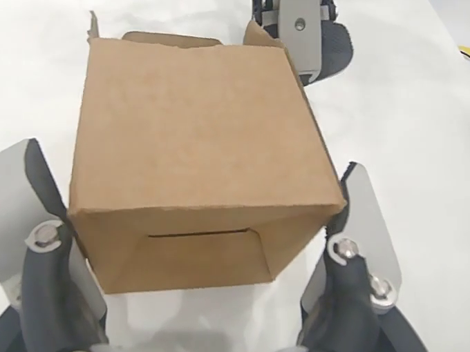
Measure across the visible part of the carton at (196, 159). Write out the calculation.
Physical size ~ 8.0 cm
Edge pixels: (74, 154), (332, 165)
Apparent size = sqrt((332 - 74)**2 + (165 - 154)**2) = 258 px
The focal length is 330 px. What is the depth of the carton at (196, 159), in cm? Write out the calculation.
Distance from the camera = focal length * physical size / apparent size = 330 * 8.0 / 258 = 10.2 cm
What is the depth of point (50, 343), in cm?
6.4
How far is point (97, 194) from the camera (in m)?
0.093
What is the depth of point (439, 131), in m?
0.246
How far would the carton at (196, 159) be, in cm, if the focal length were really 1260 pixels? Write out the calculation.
Distance from the camera = focal length * physical size / apparent size = 1260 * 8.0 / 258 = 39.1 cm
